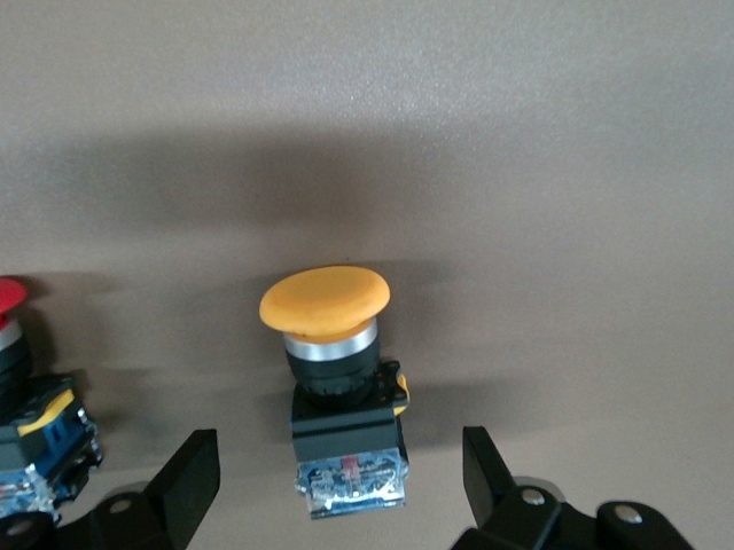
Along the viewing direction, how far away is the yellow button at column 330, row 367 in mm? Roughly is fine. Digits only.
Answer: 136
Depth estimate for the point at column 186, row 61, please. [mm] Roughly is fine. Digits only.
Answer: 130
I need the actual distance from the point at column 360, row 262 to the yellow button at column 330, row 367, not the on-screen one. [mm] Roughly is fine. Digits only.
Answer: 37
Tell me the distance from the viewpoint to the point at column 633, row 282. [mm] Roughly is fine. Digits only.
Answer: 159
